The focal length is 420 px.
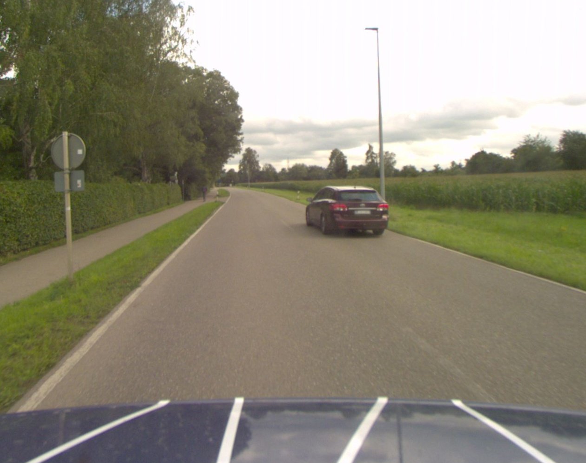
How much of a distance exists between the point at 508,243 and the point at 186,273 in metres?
9.03

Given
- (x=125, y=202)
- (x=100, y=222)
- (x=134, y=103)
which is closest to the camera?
(x=100, y=222)

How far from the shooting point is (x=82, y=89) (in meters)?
17.1

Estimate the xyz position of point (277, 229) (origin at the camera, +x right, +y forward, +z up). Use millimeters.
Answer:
(-696, 15281, 102)

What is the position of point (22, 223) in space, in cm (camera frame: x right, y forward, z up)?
(-889, 1285, 23)

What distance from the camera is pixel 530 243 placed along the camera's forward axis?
12516 millimetres

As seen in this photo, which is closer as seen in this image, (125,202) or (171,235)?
(171,235)

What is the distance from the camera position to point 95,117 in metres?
17.4

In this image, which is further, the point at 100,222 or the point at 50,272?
the point at 100,222

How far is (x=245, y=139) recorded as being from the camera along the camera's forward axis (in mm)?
69177

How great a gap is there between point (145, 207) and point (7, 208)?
18602 millimetres

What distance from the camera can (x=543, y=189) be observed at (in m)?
23.8

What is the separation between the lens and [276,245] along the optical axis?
11491mm

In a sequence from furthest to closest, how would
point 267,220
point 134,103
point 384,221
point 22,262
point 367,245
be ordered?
point 134,103, point 267,220, point 22,262, point 367,245, point 384,221

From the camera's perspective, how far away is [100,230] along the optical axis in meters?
20.0

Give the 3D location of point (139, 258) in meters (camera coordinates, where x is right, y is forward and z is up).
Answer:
(-3.59, 9.48, -0.62)

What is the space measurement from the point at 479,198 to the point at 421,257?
16.1 metres

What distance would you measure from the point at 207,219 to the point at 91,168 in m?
7.68

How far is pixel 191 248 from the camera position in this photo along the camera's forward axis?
1106 cm

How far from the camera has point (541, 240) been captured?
12.8 meters

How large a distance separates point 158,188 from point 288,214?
1725 centimetres

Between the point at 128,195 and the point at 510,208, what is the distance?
71.8 ft

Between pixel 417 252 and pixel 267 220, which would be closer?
pixel 417 252
